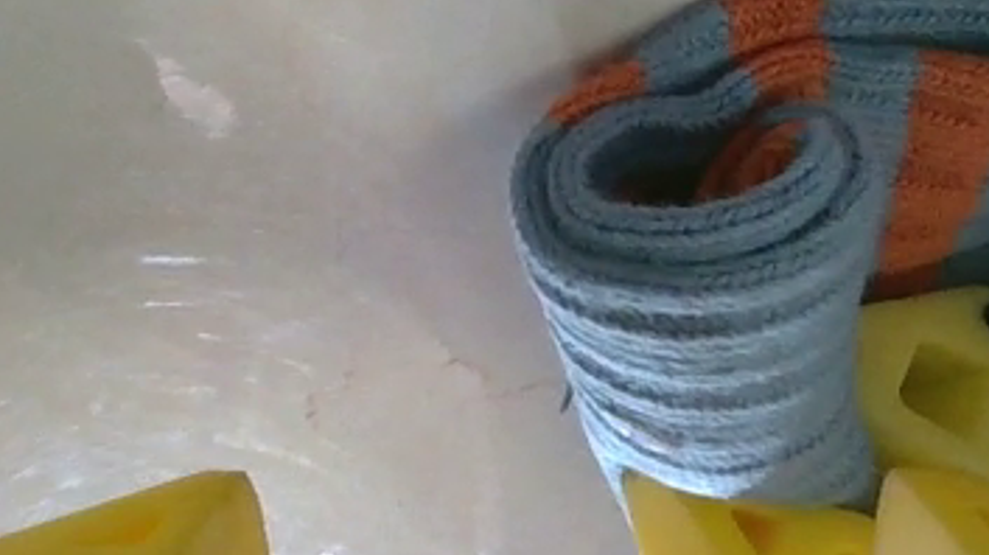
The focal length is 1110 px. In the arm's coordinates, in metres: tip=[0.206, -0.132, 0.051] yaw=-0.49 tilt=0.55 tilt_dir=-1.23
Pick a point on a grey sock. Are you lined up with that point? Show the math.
Grey sock: at (735, 242)
Spot straight below the gripper: (424, 224)
Gap right in the image ≈ 0.022 m
Gap up in the image ≈ 0.015 m
Image right, in the arm's axes = (cos(yaw), sin(yaw)) = (cos(-0.49), sin(-0.49)) = (0.882, -0.471)
Image up, in the arm's axes = (-sin(yaw), cos(yaw)) = (0.471, 0.882)
Move = gap right × image right + gap up × image up = 0.022 × (0.882, -0.471) + 0.015 × (0.471, 0.882) = (0.026, 0.003) m
Goal = tip + move = (0.206, -0.132) + (0.026, 0.003) = (0.232, -0.129) m
Distance to move = √(0.026² + 0.003²) = 0.026 m
Lined up (within 0.02 m)? 0.026 ≥ 0.02, so no
